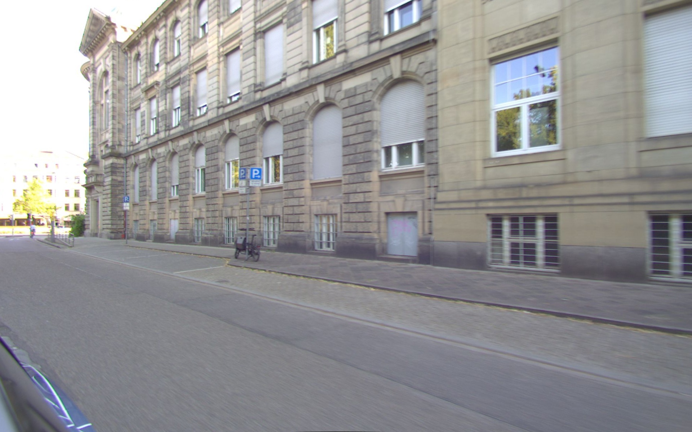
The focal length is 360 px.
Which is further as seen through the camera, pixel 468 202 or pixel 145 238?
pixel 145 238

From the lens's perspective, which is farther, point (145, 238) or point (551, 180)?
point (145, 238)

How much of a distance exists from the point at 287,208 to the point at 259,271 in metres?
4.97

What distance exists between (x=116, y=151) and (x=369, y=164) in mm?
25815

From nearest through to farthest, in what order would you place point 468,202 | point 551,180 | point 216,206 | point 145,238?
point 551,180, point 468,202, point 216,206, point 145,238

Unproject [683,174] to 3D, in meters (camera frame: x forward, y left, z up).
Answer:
(7.05, -6.73, 0.78)

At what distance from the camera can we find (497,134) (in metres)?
9.77

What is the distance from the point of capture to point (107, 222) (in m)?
29.1

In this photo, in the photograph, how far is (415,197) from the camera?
11448 millimetres

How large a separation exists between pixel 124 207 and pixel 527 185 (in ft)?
82.2

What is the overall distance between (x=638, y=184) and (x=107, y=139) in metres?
36.8

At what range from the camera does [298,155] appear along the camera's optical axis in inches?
589

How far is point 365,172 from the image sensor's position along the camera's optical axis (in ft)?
41.3

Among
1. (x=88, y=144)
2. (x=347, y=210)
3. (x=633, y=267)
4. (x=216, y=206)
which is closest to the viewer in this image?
(x=633, y=267)

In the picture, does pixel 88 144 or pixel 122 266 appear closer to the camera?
pixel 122 266

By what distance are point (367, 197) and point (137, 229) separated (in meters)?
22.2

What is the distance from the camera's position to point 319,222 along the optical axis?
14.6 m

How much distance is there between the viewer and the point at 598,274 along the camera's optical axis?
7.87 metres

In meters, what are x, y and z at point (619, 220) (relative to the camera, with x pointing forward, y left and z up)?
(7.64, -5.92, -0.11)

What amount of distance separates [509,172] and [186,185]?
1867 centimetres

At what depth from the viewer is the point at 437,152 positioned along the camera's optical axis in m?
10.7

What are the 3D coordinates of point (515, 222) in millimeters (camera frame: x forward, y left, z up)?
(9310, -4526, -195)

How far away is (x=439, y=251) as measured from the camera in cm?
1040
